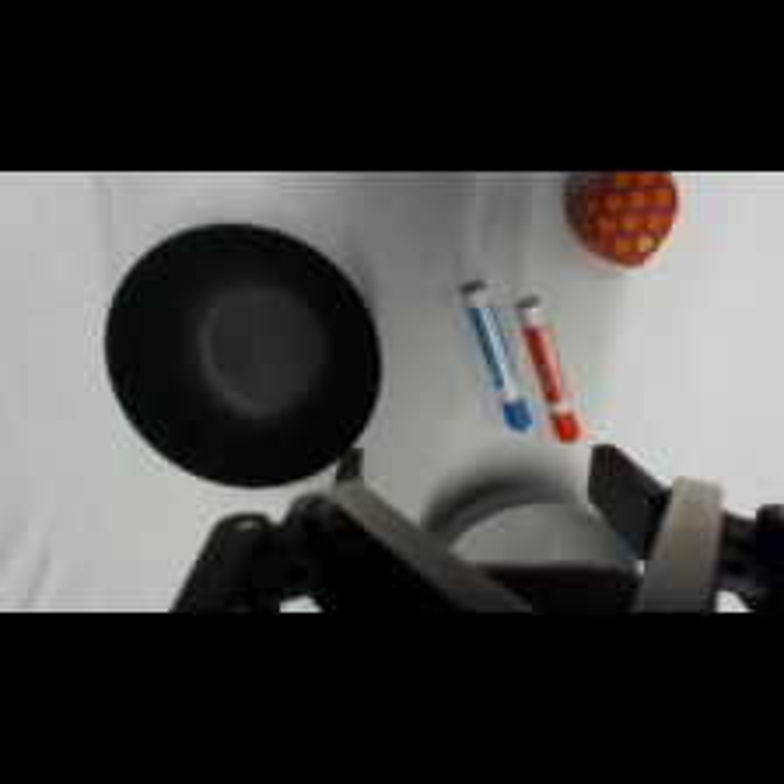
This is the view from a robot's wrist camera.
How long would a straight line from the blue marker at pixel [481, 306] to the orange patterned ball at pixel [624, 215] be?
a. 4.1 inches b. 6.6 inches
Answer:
a
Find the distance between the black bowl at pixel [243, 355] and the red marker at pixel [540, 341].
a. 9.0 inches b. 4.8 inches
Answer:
a
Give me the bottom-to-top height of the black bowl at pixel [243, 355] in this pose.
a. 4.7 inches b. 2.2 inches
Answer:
b
